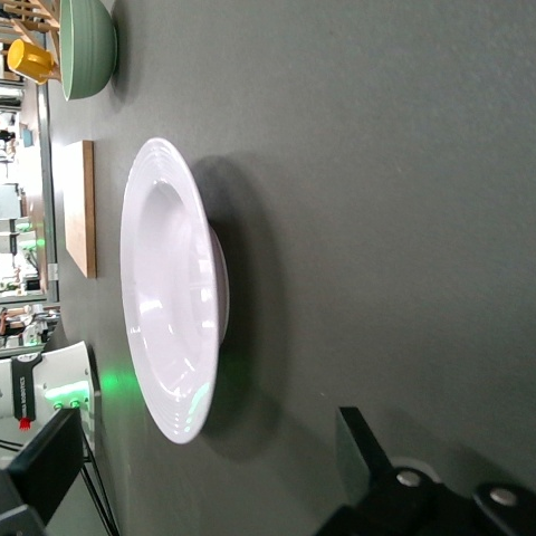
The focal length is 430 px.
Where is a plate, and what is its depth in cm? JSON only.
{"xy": [171, 290], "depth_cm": 36.7}
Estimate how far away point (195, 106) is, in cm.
32.3
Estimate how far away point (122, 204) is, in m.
0.553
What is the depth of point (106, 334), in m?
0.708
